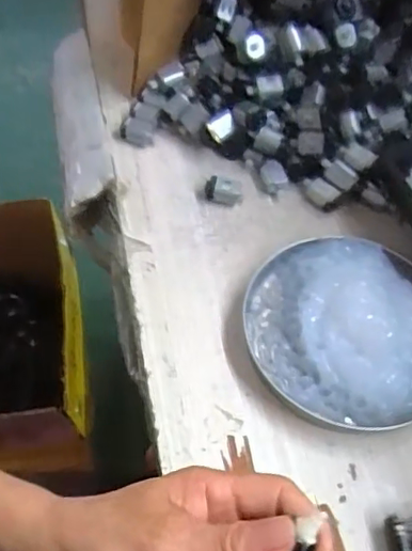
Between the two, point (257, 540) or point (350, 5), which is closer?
point (257, 540)

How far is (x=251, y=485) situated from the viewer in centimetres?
25.8

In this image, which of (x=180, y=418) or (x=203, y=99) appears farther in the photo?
(x=203, y=99)

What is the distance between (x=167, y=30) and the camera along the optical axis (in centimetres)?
52.1

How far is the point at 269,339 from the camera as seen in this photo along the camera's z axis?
42.2 centimetres

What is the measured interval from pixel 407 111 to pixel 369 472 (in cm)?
28.2

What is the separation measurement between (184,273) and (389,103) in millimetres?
220

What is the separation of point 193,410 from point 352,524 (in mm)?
117

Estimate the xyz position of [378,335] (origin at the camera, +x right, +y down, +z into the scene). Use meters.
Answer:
(0.113, 0.040, 0.404)

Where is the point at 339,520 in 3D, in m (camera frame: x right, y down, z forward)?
(0.080, 0.147, 0.363)

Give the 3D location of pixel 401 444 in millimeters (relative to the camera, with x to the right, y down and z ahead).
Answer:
(126, 109, 393)

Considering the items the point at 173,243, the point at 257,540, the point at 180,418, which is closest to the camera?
the point at 257,540

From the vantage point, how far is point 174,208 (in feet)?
1.58

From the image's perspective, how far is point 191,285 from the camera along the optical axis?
445mm

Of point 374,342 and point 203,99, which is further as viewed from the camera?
point 203,99

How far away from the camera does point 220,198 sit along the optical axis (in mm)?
487

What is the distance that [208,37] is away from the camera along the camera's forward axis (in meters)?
0.55

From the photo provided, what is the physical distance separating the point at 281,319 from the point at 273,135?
0.512 feet

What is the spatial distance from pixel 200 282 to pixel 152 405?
0.10 meters

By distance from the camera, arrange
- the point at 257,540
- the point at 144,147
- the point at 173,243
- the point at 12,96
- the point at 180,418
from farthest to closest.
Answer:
the point at 12,96 → the point at 144,147 → the point at 173,243 → the point at 180,418 → the point at 257,540

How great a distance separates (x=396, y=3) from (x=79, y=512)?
1.589 ft

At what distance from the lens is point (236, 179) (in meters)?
0.48

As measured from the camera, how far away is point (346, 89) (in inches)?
20.33
